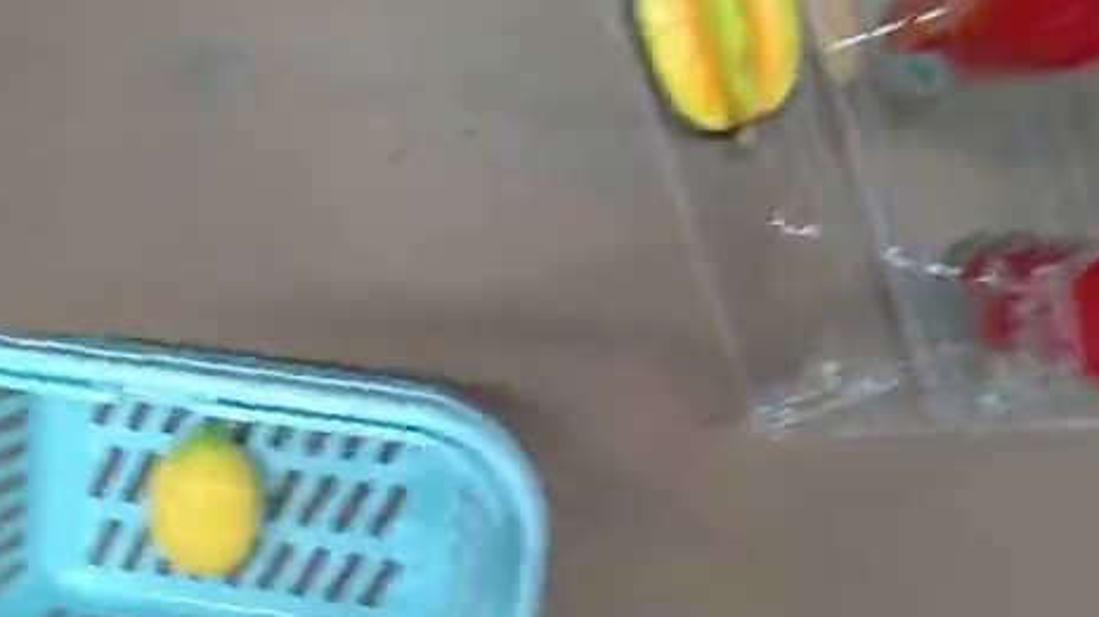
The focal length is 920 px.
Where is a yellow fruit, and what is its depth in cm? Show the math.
Location: (204, 483)
Edges: (205, 429), (205, 575)
Apparent span = 575 − 429 = 146 px
True span ≈ 8.3 cm
Distance from the camera = focal length × true span / apparent span = 920 × 8.3 / 146 = 52.3 cm
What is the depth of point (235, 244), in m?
0.53
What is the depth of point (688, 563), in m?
0.55
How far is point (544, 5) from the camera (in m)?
0.48
